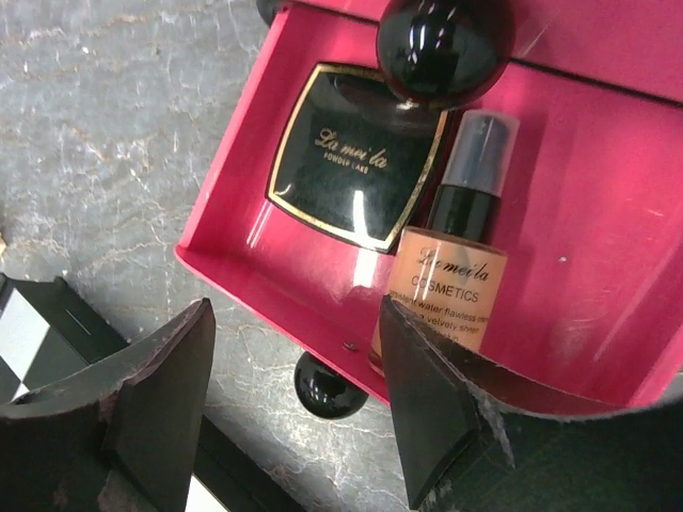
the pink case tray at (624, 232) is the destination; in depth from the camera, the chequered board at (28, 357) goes closer
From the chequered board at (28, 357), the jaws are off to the right as seen in the photo.
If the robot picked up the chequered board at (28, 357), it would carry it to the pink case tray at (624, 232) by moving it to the right in the frame.
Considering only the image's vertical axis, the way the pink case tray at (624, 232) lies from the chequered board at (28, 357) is up.
